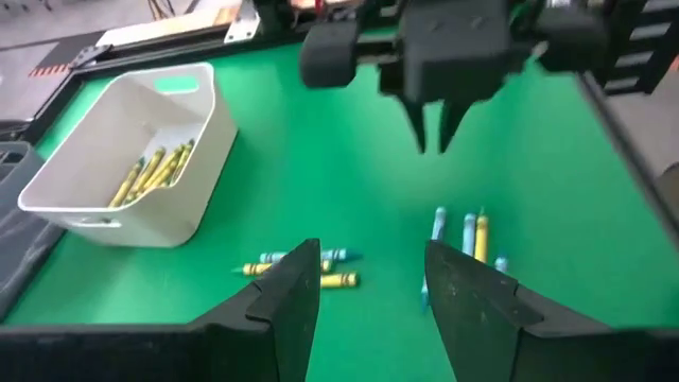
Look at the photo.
If the photo is rotated 90 degrees clockwise, which ends up farther left: the blue crayon at pixel (470, 218) or the stray yellow crayon at pixel (337, 280)?
Answer: the stray yellow crayon
Looking at this photo, which side of the blue crayon at pixel (470, 218) holds the stray yellow crayon at pixel (337, 280), right or left?
Answer: left
Which side of the blue crayon at pixel (470, 218), right or left in the camera view, faces away from the stray yellow crayon at pixel (337, 280)?
Answer: right
